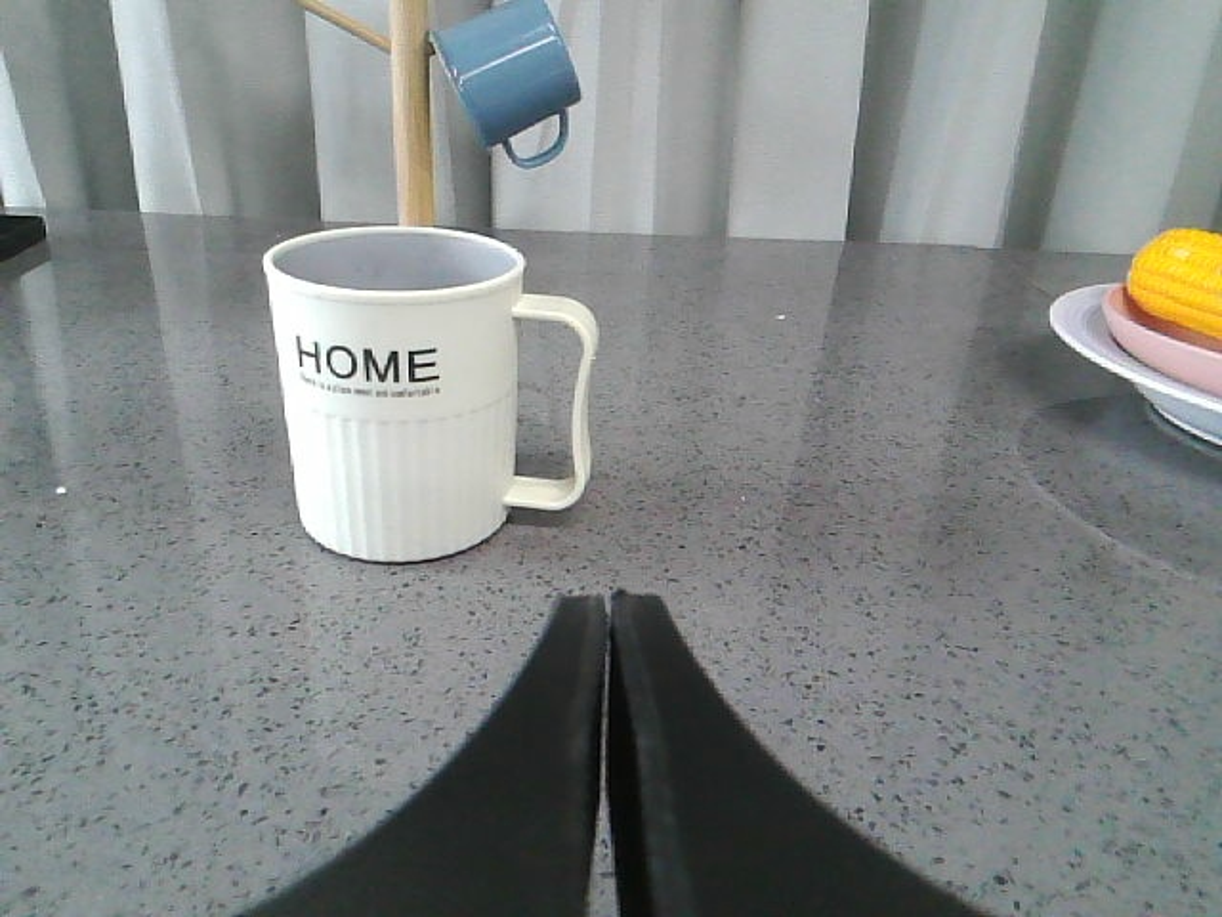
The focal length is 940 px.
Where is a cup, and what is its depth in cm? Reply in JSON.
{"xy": [392, 316], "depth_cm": 27.7}
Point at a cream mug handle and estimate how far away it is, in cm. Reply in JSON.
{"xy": [527, 491], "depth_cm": 34.2}
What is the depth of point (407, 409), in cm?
29.2
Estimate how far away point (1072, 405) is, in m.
0.474
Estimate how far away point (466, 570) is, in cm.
32.1
